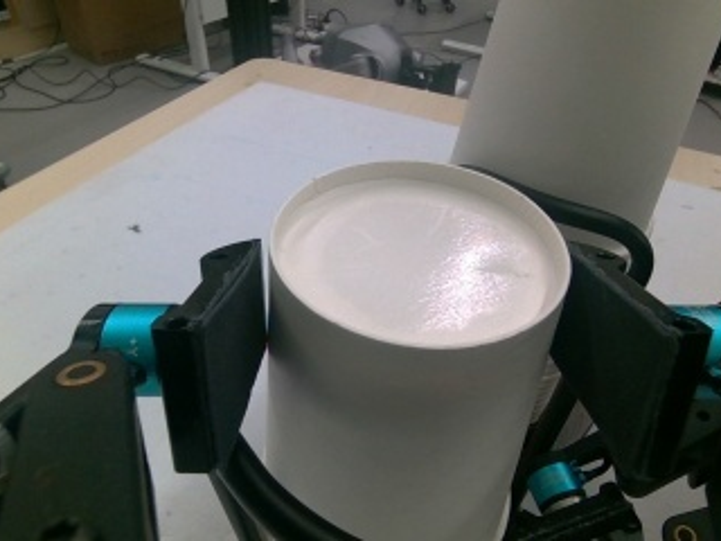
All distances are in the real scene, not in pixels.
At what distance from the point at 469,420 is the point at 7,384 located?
245 mm

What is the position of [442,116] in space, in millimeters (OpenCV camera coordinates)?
(84, -159, 502)

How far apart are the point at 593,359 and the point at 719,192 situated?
16.38 inches

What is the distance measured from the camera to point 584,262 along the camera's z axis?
9.1 cm

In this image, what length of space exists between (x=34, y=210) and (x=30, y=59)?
241.0 centimetres

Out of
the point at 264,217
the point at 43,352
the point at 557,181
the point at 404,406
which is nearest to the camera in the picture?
the point at 404,406

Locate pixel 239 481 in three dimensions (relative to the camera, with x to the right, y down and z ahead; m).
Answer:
(-0.018, 0.032, 0.074)

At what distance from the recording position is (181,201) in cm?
35.4

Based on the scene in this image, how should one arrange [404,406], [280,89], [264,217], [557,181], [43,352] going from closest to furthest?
1. [404,406]
2. [557,181]
3. [43,352]
4. [264,217]
5. [280,89]

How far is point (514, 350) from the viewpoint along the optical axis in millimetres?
78

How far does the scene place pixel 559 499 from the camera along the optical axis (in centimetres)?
14.1

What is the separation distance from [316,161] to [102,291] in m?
0.196

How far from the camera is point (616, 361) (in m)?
0.079

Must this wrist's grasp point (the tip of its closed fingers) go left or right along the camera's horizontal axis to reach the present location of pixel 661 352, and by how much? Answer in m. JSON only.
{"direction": "right", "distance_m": 0.033}

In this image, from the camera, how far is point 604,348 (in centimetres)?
8.3

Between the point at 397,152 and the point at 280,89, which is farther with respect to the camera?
the point at 280,89

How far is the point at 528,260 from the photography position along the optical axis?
9.1 centimetres

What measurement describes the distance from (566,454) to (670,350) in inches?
3.78

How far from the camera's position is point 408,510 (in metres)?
0.091

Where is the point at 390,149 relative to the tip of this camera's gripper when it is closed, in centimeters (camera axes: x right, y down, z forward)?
(1.6, -11.3, 31.5)

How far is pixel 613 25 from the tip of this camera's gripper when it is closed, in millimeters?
85

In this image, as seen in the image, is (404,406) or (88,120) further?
(88,120)

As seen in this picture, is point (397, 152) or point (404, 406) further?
point (397, 152)

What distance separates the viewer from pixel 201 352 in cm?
7.0

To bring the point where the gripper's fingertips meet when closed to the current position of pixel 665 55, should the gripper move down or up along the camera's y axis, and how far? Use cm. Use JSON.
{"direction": "up", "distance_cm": 6.1}

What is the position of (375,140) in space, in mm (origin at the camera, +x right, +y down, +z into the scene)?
(13, -116, 439)

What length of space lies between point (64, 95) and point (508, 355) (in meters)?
2.328
